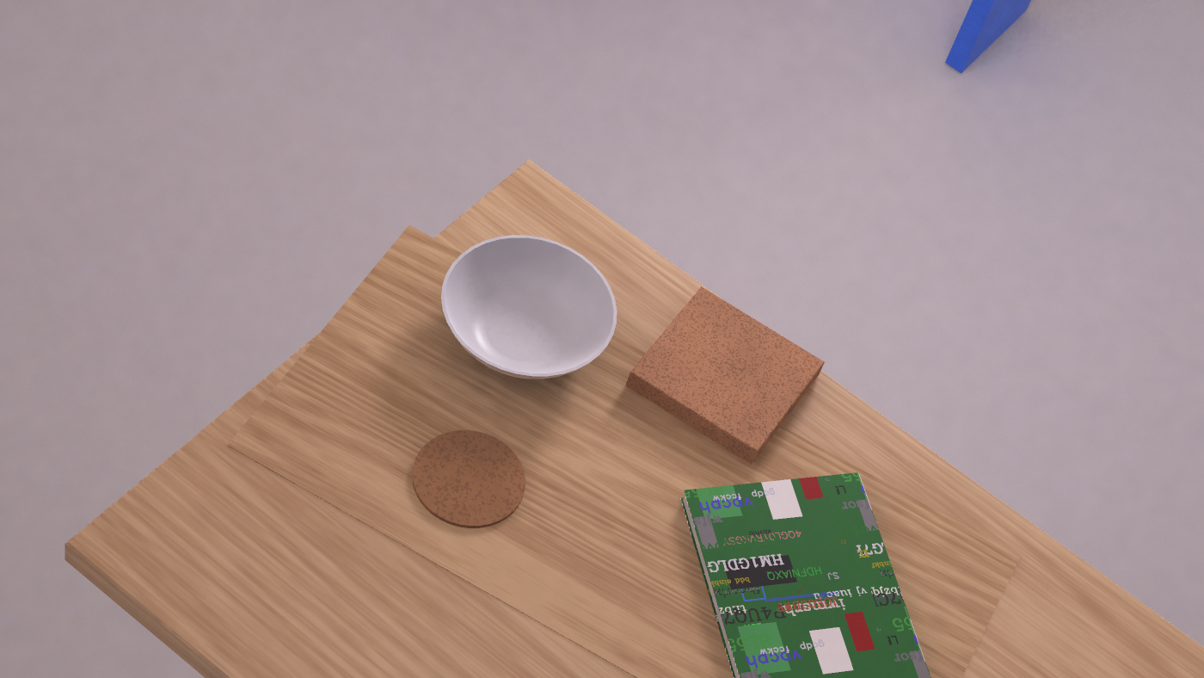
What's the straight distance from the spot at (x=15, y=610) over to the box at (x=725, y=374)?
Roughly 1.15 meters.
Please report the distance between the lens and the bowl at (x=528, y=306).
Roughly 1.96 meters.
Let me know the depth of the spot at (x=224, y=129).
Roughly 3.21 meters.
Not the pixel distance, the real one: how far is the coaster at (x=469, y=478) from the spot at (x=893, y=403)?
Roughly 1.40 meters.
How far do you reckon the bowl at (x=528, y=306) is from the spot at (x=224, y=129)?
Roughly 1.36 meters.
Any idea how far the spot at (x=851, y=670) is from the spot at (x=796, y=394)?
Roughly 0.27 meters.
Check the photo: how much farther is the spot at (x=477, y=189) than the coaster at (x=469, y=478)?
Roughly 1.39 meters.
Tell me the distance between the spot at (x=1014, y=596) and the spot at (x=477, y=189).
Roughly 1.52 meters.
